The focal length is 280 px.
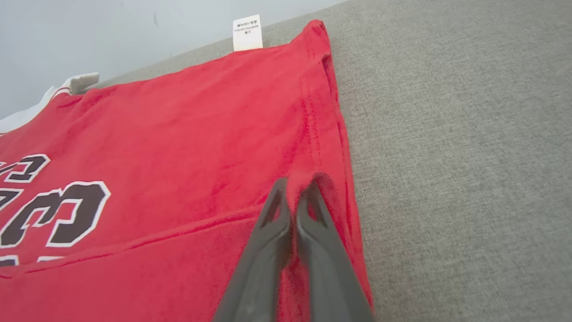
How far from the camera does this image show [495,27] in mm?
187

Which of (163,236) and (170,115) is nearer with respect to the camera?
(163,236)

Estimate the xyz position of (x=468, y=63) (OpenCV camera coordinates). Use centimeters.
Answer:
(11.4, -6.1, 16.9)

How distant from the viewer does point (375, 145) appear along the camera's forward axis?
14.6 cm

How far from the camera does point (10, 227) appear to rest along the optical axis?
18.4 cm

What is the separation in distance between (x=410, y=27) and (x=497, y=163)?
0.14m

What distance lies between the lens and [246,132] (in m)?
0.18

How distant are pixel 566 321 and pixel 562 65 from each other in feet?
0.48

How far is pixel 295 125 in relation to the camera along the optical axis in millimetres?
169

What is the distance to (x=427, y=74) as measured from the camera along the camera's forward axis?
0.565ft

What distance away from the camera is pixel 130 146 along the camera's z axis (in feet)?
0.67

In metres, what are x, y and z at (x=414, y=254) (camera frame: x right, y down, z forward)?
(0.052, 0.038, 0.108)

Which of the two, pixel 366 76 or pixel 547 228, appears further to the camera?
pixel 366 76

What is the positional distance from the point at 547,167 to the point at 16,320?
26.2 cm

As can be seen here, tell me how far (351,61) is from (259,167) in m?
0.11

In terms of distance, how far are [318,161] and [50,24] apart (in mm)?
520

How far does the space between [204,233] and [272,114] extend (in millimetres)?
85

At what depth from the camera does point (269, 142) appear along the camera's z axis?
0.17 metres

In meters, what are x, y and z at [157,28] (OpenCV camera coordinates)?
(-0.195, -0.202, 0.451)

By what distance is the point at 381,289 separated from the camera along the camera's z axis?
4.11 inches

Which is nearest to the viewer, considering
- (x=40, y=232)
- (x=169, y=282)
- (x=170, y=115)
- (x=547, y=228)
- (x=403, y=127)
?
(x=547, y=228)

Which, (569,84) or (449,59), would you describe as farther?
(449,59)

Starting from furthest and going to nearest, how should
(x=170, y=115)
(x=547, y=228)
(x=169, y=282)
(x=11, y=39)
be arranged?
(x=11, y=39), (x=170, y=115), (x=169, y=282), (x=547, y=228)
